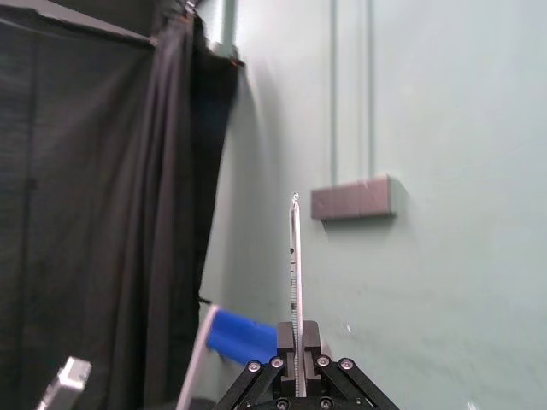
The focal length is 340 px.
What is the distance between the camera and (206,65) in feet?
4.50

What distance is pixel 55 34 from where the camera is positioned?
3.822 ft

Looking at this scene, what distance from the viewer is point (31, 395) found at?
1.05m

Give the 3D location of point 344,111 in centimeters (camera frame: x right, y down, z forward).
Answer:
(19.2, -28.3, 96.0)

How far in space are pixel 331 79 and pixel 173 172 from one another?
56.4 centimetres

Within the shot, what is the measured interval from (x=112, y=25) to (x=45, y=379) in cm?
129.9

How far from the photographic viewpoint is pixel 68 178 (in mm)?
1140

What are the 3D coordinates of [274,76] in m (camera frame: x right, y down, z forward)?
(-0.008, -0.504, 1.260)

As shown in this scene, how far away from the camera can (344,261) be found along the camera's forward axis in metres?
0.90

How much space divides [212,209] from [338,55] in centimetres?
72.8

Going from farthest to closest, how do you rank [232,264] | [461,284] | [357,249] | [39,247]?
[232,264], [39,247], [357,249], [461,284]

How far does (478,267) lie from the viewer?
641 mm

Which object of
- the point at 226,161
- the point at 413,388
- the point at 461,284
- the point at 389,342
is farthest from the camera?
the point at 226,161

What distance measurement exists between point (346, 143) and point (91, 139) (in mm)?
883

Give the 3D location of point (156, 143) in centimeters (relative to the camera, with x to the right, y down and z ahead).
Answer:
(-39.4, -21.9, 110.1)

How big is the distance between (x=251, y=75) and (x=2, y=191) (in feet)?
3.20

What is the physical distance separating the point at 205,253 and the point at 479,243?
0.96 m

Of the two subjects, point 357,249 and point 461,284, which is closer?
point 461,284

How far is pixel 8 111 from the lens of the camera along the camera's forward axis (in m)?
1.09

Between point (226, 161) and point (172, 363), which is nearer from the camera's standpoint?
point (172, 363)

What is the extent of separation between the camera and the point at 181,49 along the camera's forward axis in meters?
1.12

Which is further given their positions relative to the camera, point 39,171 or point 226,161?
point 226,161

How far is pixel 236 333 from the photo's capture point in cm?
58.2
